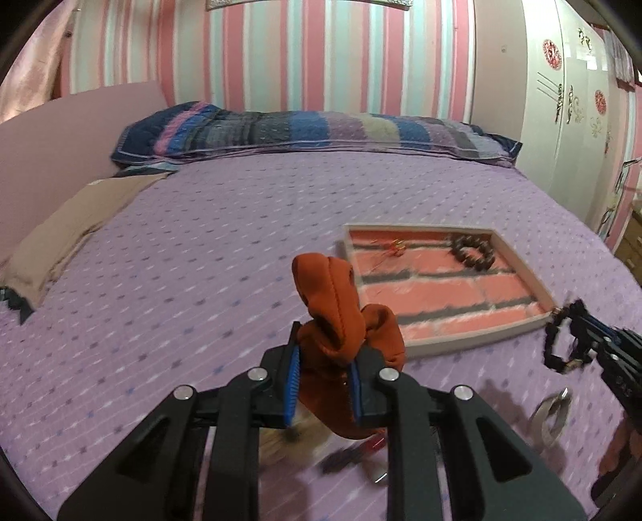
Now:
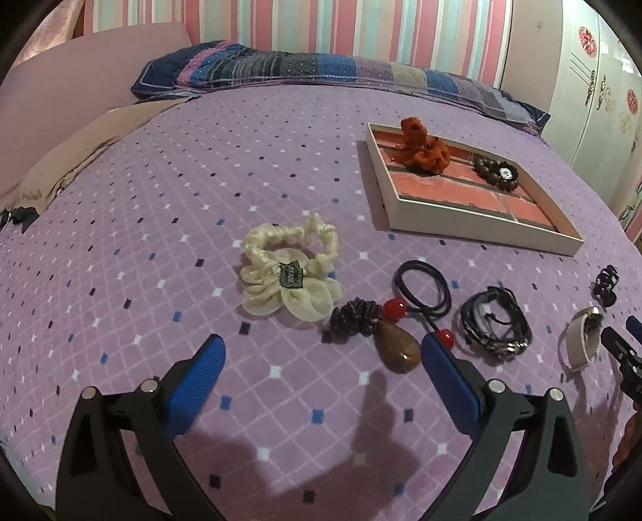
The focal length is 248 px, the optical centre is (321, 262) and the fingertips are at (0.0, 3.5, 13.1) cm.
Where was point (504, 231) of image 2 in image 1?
[478, 338]
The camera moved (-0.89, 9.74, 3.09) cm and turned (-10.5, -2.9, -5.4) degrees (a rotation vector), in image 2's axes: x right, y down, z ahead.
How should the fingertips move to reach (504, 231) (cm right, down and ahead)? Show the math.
In image 1: (478, 338)
Lens distortion: too large to triangulate
Depth by eye ≈ 21.3 cm
Right of the camera ≈ 19.8 cm
Down from the camera ≈ -3.5 cm
From the fingertips = (right, down, depth) - fingertips = (19.8, -3.5, 21.3) - (0.0, 3.5, 13.1) = (19.8, -7.0, 8.2) cm
Would closing now pinch that exact spot? no
